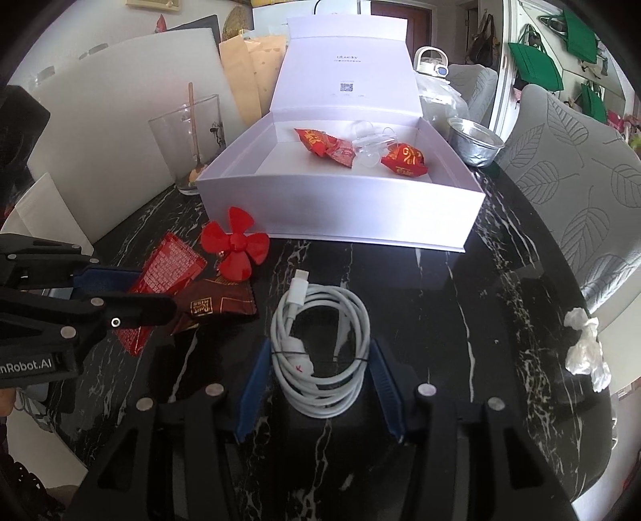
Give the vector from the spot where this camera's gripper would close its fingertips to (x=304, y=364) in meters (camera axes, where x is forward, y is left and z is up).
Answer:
(-0.020, 0.008, -0.004)

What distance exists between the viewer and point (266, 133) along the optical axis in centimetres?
28.9

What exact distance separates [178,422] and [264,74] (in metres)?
0.484

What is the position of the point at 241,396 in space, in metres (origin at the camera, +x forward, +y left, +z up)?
(0.075, 0.026, -0.041)

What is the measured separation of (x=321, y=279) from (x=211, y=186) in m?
0.110

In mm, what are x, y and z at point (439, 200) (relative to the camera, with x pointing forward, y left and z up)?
(152, -84, 54)

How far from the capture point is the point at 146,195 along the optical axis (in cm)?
25.9

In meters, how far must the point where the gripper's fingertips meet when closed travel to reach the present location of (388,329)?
0.045

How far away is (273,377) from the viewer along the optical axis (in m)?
0.130

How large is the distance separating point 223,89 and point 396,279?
39.6 cm

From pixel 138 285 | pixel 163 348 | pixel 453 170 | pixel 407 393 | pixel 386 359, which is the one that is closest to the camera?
pixel 407 393

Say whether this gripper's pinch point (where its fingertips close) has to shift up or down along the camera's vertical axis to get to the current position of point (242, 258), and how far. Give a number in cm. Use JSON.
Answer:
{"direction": "up", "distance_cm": 5.0}

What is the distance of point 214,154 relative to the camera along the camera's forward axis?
0.234 metres

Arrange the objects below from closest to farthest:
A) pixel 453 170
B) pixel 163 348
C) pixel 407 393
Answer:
pixel 407 393
pixel 163 348
pixel 453 170

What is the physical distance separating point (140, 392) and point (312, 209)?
179 millimetres

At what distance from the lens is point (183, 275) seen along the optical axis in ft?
0.406

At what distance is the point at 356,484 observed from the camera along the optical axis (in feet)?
0.296

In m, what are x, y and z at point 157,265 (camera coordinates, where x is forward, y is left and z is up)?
(0.122, 0.094, 0.007)

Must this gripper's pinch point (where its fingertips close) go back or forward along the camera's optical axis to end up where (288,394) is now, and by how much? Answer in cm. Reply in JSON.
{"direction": "back", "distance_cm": 2.4}

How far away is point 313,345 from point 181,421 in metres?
0.091

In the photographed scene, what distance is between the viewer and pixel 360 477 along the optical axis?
9.2cm

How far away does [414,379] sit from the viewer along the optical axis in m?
0.080

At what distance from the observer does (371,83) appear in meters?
0.280

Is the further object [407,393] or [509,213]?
[509,213]

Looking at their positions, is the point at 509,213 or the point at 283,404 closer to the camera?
the point at 283,404

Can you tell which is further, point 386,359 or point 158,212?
point 158,212

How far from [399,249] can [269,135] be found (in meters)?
0.250
